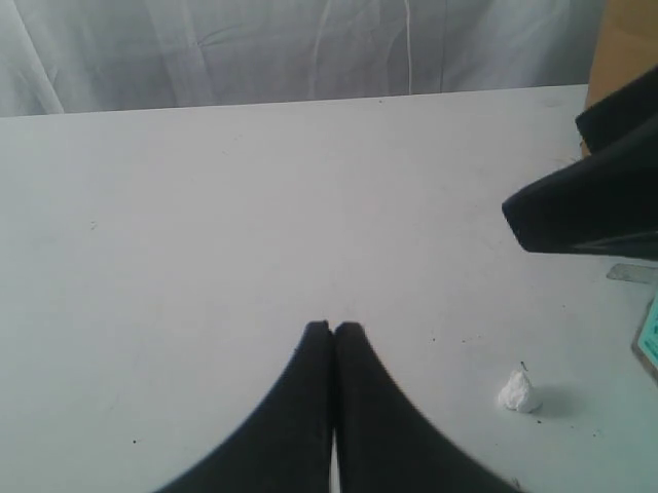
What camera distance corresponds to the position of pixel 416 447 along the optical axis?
6.9 centimetres

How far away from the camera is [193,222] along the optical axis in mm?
469

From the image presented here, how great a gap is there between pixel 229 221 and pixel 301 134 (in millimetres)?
201

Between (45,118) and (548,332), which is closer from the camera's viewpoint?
(548,332)

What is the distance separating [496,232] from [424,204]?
72 mm

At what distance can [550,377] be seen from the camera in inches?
12.02

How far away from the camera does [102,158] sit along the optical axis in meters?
0.595

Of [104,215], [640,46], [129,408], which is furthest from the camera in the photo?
[104,215]

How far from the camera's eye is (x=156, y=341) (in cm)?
34.6

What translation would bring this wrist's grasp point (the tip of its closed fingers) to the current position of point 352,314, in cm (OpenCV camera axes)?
(1.5, 3.3, 23.7)

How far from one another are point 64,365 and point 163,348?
0.063m

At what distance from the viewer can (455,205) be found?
0.472 metres

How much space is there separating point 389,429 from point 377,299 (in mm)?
297

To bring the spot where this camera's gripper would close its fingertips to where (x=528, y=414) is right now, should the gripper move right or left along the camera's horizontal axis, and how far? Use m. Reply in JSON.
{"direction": "right", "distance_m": 0.110}

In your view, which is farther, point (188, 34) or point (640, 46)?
point (188, 34)

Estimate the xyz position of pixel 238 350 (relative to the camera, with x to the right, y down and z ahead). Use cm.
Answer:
(-6.0, 8.4, 33.5)

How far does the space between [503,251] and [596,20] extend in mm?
507

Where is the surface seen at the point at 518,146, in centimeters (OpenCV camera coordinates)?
(21.3, -8.6, 57.0)

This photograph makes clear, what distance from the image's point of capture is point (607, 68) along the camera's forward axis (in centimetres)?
43.3

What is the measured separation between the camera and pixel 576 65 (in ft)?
2.508

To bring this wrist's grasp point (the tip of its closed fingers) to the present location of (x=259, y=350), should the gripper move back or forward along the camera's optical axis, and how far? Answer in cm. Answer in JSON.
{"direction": "forward", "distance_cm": 21.4}

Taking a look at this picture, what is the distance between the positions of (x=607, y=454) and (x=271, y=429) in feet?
0.847

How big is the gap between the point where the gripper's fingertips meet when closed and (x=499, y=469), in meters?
0.188

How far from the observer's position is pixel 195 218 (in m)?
0.476

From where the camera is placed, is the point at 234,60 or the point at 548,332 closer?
the point at 548,332

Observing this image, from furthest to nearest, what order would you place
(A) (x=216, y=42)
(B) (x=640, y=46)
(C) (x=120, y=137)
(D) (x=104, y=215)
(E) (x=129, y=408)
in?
(A) (x=216, y=42), (C) (x=120, y=137), (D) (x=104, y=215), (B) (x=640, y=46), (E) (x=129, y=408)

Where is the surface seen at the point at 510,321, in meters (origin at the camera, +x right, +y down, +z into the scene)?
(0.123, 0.067, 0.344)
